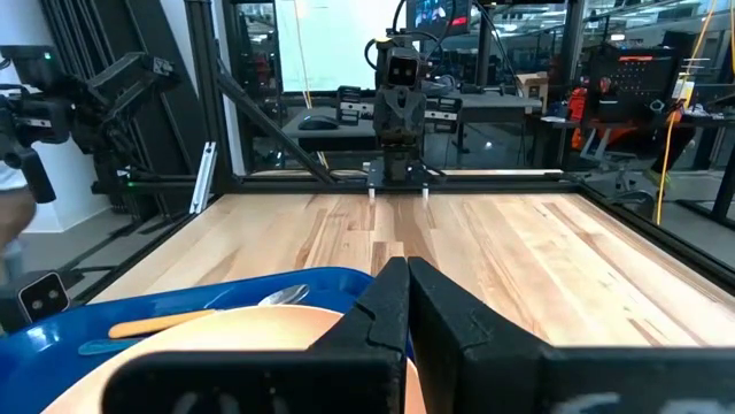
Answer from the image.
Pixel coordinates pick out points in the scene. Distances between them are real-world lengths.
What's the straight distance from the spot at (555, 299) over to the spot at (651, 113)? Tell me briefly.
Straight line: 264.9 cm.
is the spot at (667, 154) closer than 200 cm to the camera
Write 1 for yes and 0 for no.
0
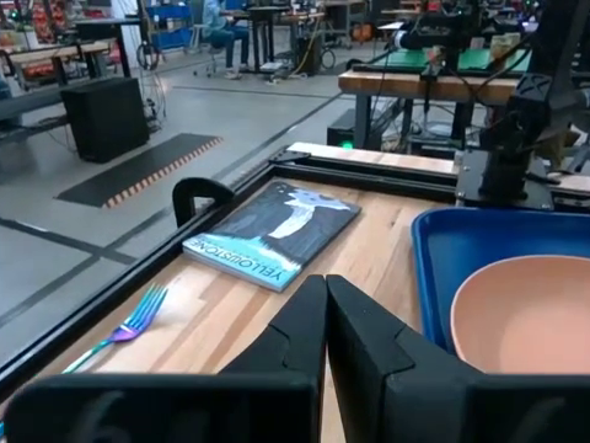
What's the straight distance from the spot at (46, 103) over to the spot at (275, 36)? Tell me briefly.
Straight line: 321.7 cm.
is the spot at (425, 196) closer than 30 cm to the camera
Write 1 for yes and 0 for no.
0
